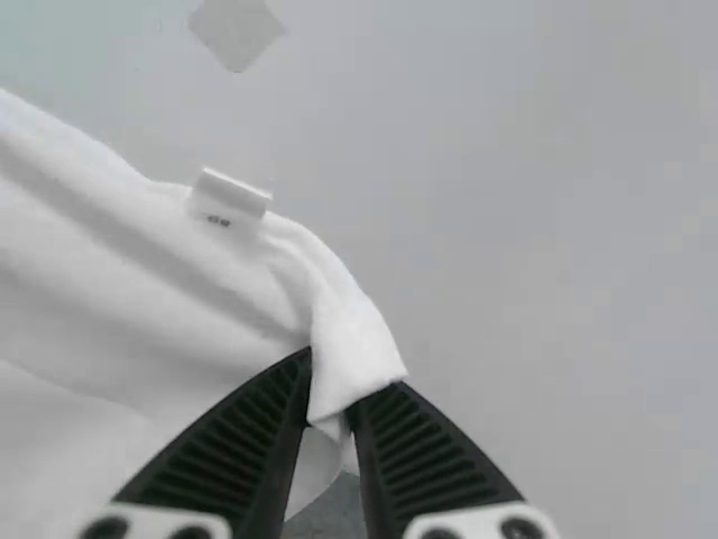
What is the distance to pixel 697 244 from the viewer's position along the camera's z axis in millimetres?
397

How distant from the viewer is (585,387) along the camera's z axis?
1.345ft

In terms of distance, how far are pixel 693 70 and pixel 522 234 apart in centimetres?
18.3

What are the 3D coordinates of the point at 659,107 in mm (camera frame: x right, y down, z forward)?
(228, -128, 400)

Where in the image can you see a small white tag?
(227, 201)

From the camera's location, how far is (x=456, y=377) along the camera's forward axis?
0.421m

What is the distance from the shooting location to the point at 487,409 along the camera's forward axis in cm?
41.9

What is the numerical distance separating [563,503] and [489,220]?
0.784 feet

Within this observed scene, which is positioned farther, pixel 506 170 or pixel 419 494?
pixel 506 170

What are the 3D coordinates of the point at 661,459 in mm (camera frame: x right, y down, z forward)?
(233, 151, 405)

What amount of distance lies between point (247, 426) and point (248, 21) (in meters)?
0.408

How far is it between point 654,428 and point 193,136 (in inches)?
17.40

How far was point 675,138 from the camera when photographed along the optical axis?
39.9 centimetres

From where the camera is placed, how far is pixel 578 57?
1.343 feet

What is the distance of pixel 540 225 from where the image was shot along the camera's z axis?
1.349ft

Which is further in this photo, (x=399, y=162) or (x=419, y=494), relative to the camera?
(x=399, y=162)

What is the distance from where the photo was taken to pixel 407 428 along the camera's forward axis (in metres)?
0.100
